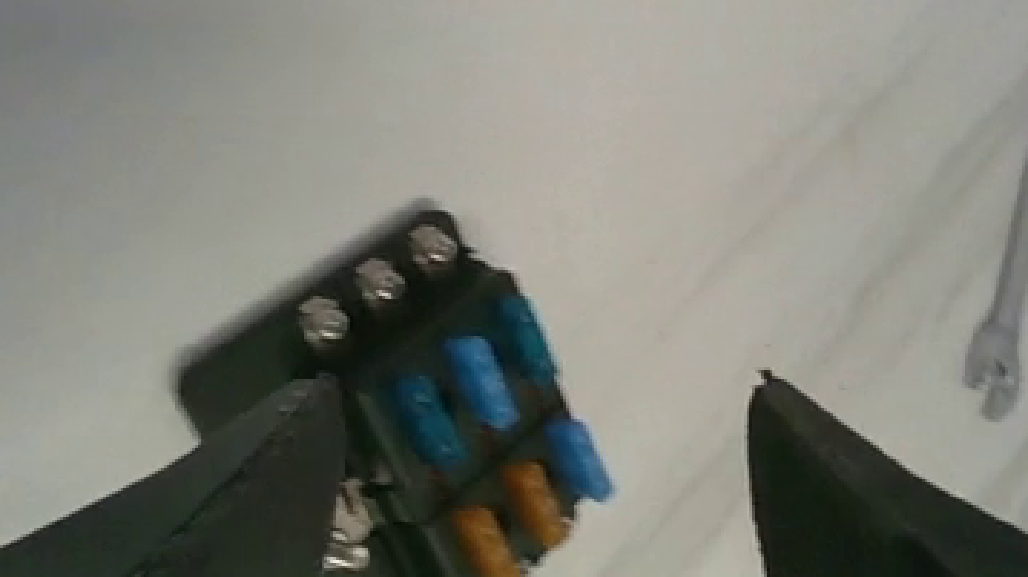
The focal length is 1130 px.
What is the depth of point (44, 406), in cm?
18.6
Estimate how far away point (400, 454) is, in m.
0.21
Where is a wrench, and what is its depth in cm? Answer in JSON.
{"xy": [992, 366], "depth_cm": 41.6}
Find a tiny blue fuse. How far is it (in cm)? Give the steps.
Pixel: (423, 417)
Edge pixels: (405, 376), (448, 467)
Apparent size = sqrt((448 - 405)^2 + (467 - 376)^2) = 101 px
Actual size ≈ 1.9 cm
Depth = focal length * actual size / apparent size = 1130 * 1.9 / 101 = 21.3 cm
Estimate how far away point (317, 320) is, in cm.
21.5
